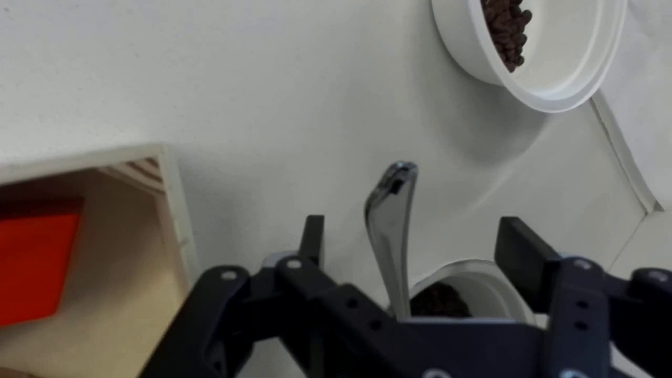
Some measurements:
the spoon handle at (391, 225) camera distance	5 inches
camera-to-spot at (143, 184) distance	4 inches
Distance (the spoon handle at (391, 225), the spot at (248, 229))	3 inches
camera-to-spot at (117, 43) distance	6 inches
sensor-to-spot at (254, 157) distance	7 inches
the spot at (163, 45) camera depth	6 inches
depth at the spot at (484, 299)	10 inches
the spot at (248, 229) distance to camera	8 inches
